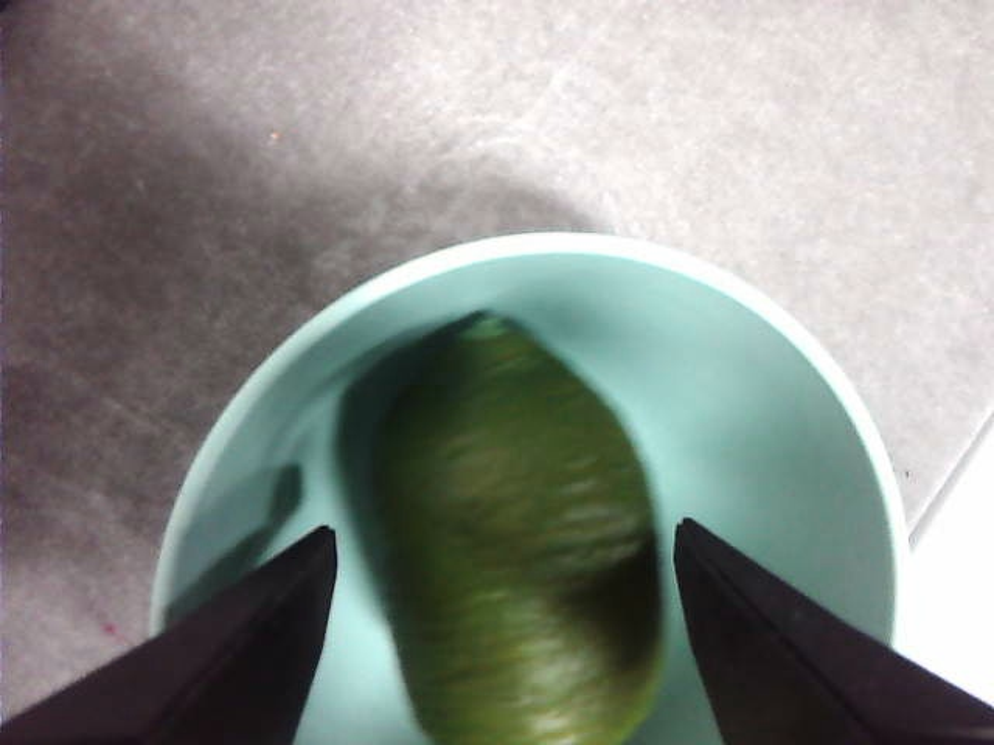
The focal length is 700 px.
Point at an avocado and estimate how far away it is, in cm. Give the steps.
Position in the image: (516, 511)
Edge pixels: (388, 547), (651, 518)
Size in pixels = sqrt((651 - 388)**2 + (547 - 518)**2) = 265 px
Actual size ~ 4.6 cm
Distance = focal length * actual size / size in pixels = 700 * 4.6 / 265 = 12.2 cm
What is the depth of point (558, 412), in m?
0.124
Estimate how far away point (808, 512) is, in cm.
13.3
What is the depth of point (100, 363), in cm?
14.9
